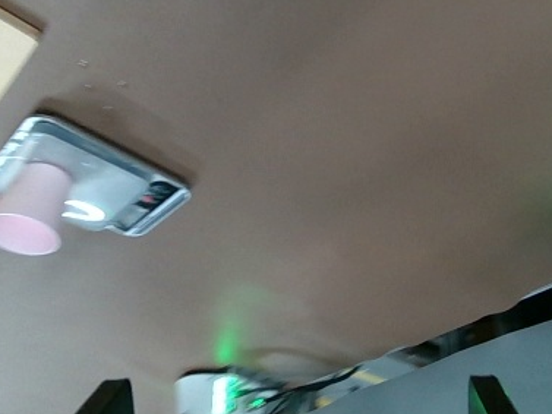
distance from the cup at [22, 217] to point [258, 223], in millimetres? Just the number. 308
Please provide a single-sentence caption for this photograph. A tilted view of a pale surface with a pink cup by a shiny tray and a green glow near some cables.
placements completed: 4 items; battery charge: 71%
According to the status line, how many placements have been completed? 4 items
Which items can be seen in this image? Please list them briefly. A pink cup, a metallic tray, dark cables and black gripper tips
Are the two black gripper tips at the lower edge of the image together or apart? The two black gripper tips are apart.
